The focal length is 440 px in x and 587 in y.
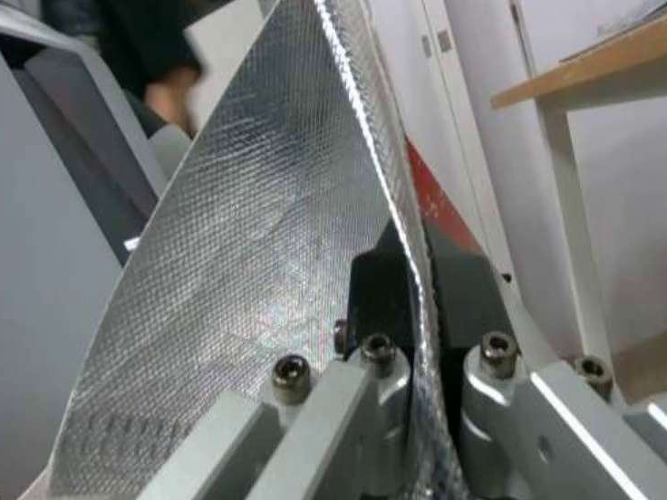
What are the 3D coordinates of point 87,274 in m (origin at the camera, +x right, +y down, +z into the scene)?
(-0.149, 0.011, 0.282)

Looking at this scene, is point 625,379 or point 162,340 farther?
point 625,379

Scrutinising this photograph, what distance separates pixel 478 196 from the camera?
1.178m

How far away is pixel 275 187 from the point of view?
0.173 meters

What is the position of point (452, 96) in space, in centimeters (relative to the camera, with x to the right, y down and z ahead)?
(32.1, -30.8, 113.7)

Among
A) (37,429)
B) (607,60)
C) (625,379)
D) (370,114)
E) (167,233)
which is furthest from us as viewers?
(625,379)

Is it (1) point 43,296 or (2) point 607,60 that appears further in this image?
(2) point 607,60

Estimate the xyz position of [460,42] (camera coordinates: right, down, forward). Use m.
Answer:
(0.377, -0.460, 1.243)

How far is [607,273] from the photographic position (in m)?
1.288

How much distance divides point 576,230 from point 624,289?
23.57 inches

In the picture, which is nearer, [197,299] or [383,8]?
[197,299]

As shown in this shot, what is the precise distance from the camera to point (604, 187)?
1.253 meters

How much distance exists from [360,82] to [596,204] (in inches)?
54.78

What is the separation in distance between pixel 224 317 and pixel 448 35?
43.34 inches

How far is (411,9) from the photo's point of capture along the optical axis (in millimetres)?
1139

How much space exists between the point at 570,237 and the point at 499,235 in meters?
0.332

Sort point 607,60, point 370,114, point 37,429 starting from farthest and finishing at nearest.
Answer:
point 607,60 → point 37,429 → point 370,114

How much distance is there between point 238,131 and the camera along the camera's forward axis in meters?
0.168

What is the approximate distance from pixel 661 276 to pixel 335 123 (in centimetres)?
150.4

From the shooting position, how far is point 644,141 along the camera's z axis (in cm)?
121.6

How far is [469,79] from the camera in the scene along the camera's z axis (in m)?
1.261

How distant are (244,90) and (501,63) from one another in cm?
125.1

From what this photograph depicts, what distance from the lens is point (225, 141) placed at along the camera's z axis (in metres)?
0.169
